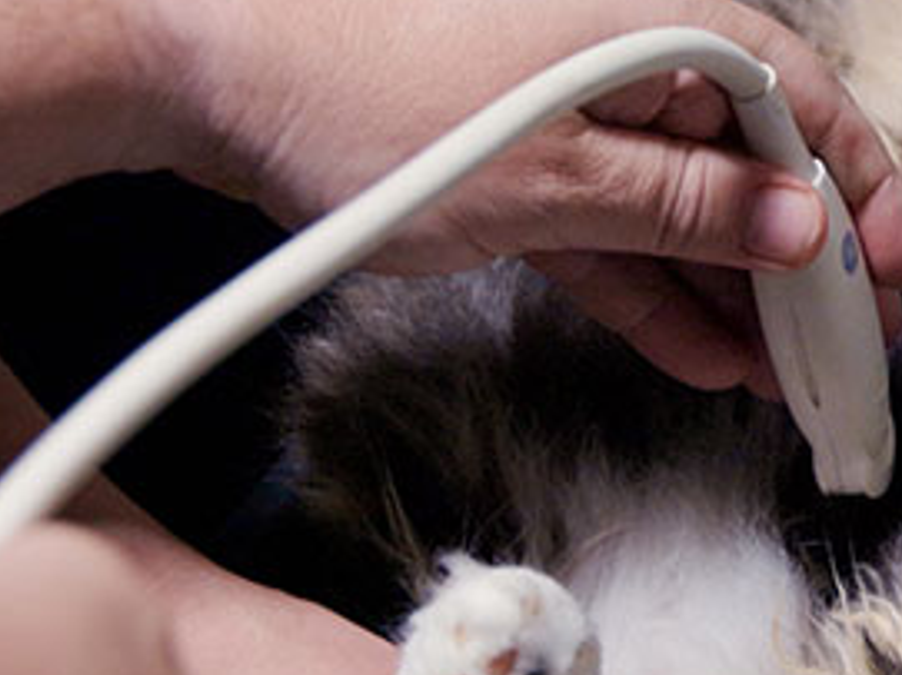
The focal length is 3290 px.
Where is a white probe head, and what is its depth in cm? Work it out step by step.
Position in the image: (823, 320)
Edge pixels: (773, 78), (860, 493)
Size in pixels = √((860 - 773)² + (493 - 78)²) = 424 px
True size ≈ 9.0 cm
Depth = focal length · true size / size in pixels = 3290 · 9.0 / 424 = 69.8 cm
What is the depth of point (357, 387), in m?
0.82
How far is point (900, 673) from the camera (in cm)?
71.6
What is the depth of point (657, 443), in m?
0.80
